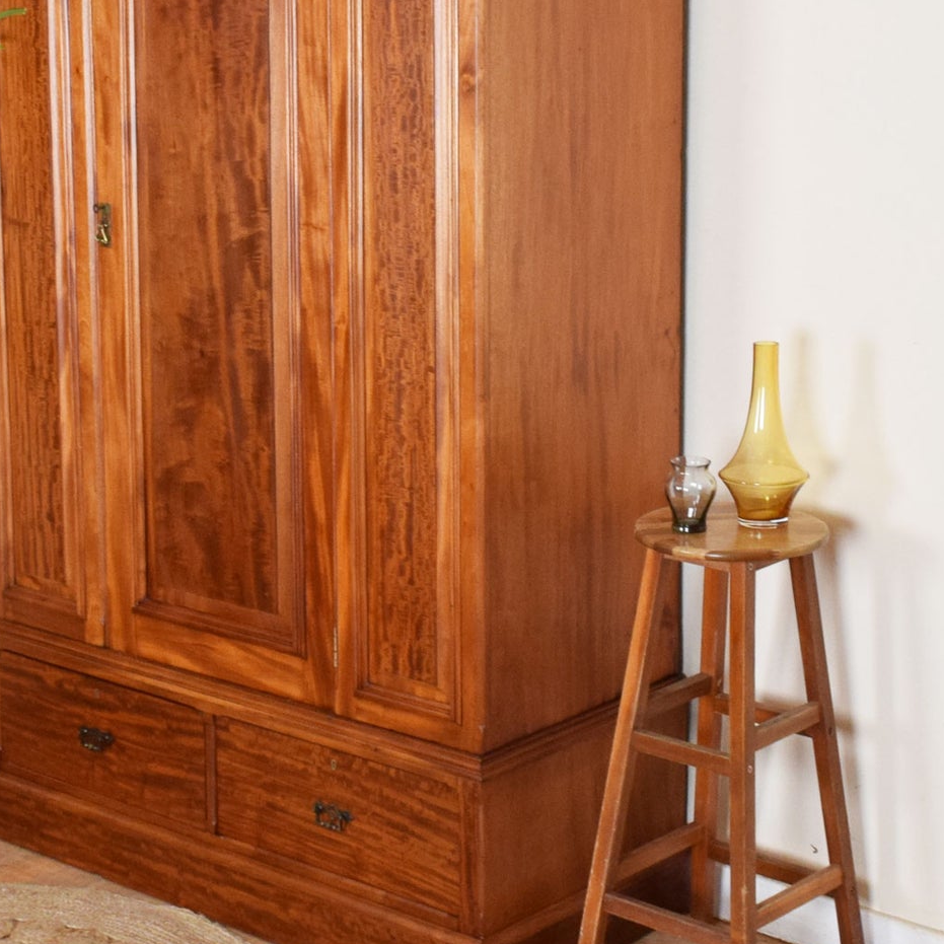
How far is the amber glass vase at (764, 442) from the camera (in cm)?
307.8
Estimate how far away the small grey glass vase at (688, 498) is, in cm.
302.9
